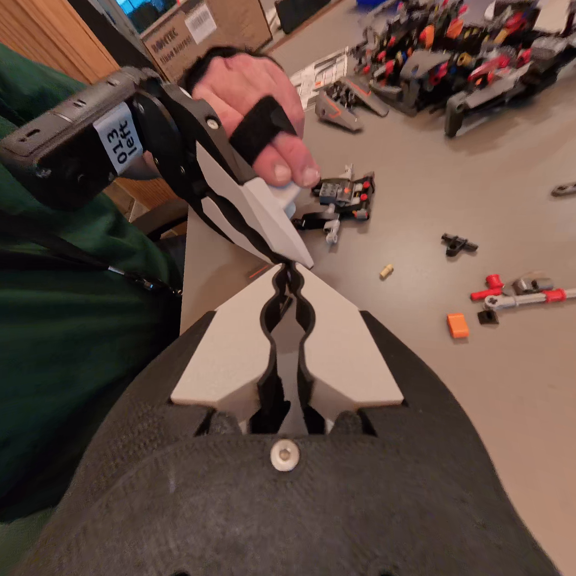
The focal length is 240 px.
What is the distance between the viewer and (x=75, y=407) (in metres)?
0.215

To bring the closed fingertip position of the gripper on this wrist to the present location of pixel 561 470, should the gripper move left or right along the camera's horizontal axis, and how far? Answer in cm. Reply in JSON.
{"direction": "right", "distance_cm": 12.5}

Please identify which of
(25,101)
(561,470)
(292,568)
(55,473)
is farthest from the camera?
(25,101)

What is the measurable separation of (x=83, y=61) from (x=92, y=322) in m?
0.625

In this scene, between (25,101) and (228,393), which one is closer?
(228,393)

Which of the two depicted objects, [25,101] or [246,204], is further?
[25,101]

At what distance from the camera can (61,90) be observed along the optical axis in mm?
286

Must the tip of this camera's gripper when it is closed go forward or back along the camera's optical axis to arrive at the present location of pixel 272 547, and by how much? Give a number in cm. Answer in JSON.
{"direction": "back", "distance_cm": 11.4}

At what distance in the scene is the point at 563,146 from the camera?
183mm

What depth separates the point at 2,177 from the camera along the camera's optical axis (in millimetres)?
214

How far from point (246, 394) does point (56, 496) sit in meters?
0.333

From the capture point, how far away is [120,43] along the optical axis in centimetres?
102.3

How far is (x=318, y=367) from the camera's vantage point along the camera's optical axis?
2.86 inches

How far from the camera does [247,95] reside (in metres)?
0.164

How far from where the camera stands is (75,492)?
0.155 ft

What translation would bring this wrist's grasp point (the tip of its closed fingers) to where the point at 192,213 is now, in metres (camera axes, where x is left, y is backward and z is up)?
(0.148, -0.222, 0.101)

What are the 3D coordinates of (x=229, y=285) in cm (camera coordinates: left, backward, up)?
(6.4, -26.3, 0.2)

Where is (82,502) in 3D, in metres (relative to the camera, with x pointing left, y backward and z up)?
(0.039, -0.046, -0.041)

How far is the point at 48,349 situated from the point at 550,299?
358 mm

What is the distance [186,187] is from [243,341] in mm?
158

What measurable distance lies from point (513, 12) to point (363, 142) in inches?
6.16

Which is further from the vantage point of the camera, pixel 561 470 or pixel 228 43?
pixel 228 43

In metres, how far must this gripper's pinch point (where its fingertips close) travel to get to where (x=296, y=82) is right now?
0.471

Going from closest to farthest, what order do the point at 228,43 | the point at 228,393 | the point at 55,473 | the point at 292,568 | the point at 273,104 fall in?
the point at 292,568, the point at 228,393, the point at 273,104, the point at 55,473, the point at 228,43

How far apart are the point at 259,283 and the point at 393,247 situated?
0.140 meters

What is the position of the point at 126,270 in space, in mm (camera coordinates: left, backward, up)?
(192, -287, 21)

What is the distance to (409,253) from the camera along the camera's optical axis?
7.63 inches
